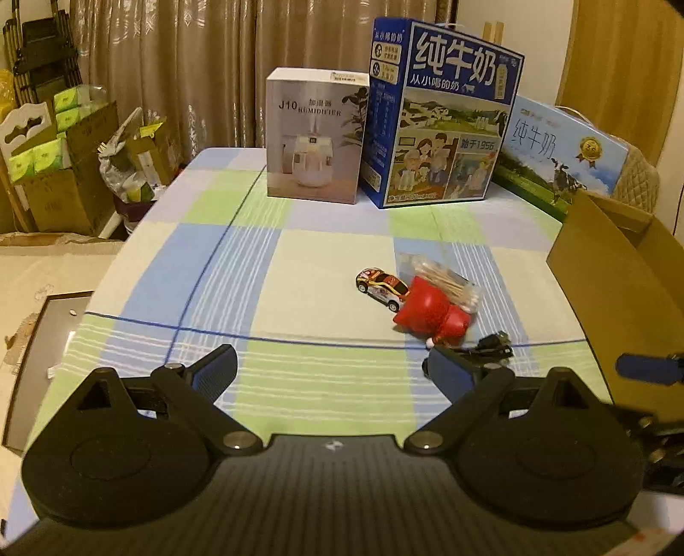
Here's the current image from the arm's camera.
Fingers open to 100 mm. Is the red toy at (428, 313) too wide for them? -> no
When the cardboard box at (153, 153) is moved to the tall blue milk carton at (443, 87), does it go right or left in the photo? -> right
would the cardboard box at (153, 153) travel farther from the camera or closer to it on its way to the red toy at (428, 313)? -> closer
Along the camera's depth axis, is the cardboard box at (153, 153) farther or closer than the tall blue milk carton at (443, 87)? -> farther
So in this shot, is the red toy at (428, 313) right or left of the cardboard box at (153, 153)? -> right
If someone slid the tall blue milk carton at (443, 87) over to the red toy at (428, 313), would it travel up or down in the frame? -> down
